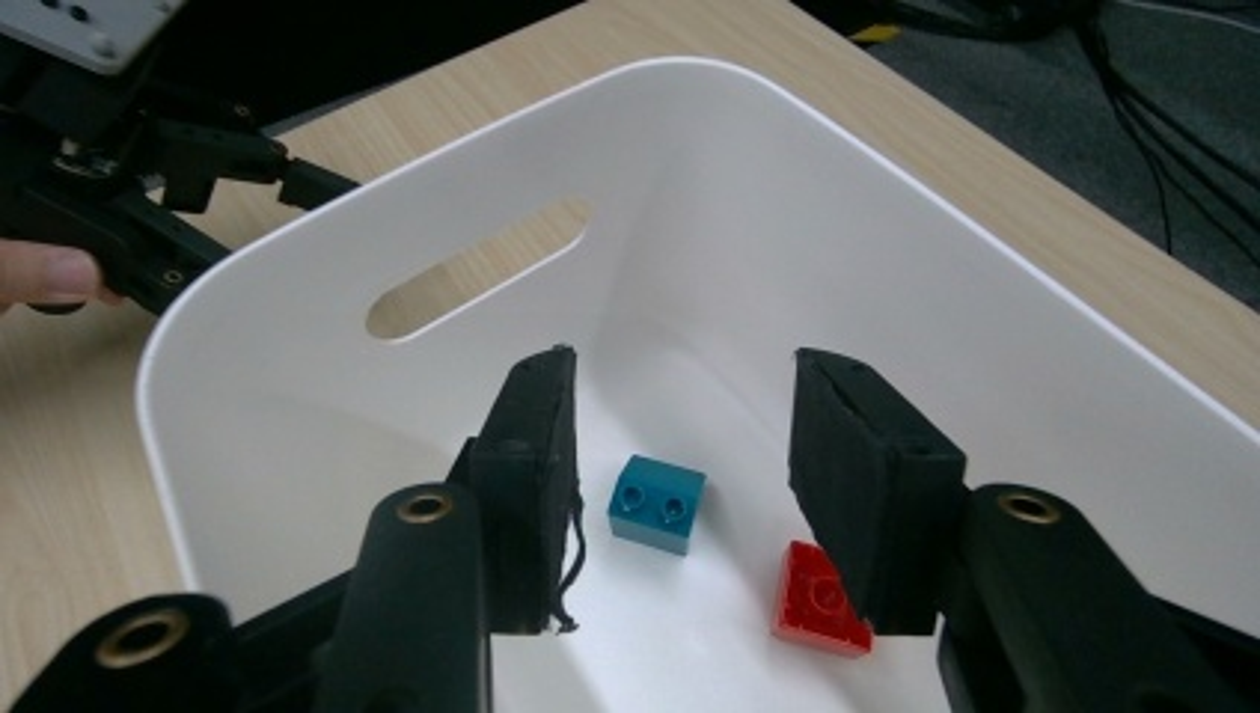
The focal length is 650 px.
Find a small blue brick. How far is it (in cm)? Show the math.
Position in the image: (655, 503)
Opposite edges: (615, 493), (693, 514)
Size in the image = √((693 - 615)² + (514 - 493)²) = 81 px
Actual size ≈ 3.0 cm
Distance = focal length · actual size / size in the image = 650 · 3.0 / 81 = 24.1 cm
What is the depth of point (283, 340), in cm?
18.1
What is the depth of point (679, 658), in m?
0.241
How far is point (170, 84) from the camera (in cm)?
26.8
